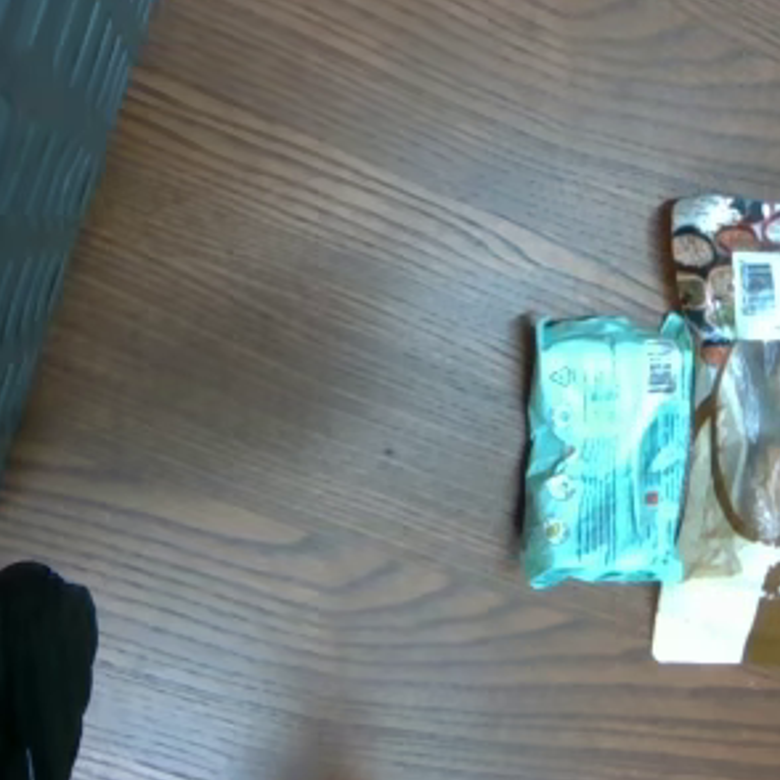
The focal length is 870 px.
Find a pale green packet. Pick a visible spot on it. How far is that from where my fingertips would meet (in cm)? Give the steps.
Where the fingertips would meet: pixel (482, 618), depth ≈ 9.5 cm
Pale green packet: pixel (614, 367), depth ≈ 38.2 cm
Ahead = object depth − fingertip depth = 38.2 − 9.5 = 28.7 cm
Right of the fingertips ≈ 5.5 cm
Down from the fingertips ≈ -1.0 cm
Straight-line distance = √(ahead² + right² + down²) = √(28.7² + 5.5² + (-1.0)²) = 29.2 cm
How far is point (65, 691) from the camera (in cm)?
9.6
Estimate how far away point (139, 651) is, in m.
0.372
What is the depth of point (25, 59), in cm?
18.3
